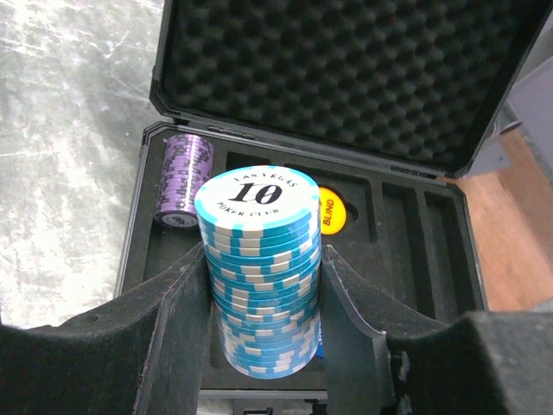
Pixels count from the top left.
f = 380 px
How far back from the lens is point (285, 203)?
About 11.5 centimetres.
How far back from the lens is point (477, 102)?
About 38.6 centimetres.
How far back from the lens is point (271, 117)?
About 34.9 centimetres.
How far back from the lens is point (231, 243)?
About 11.0 centimetres.
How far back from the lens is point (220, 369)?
About 25.7 centimetres.
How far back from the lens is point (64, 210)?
About 31.1 centimetres.
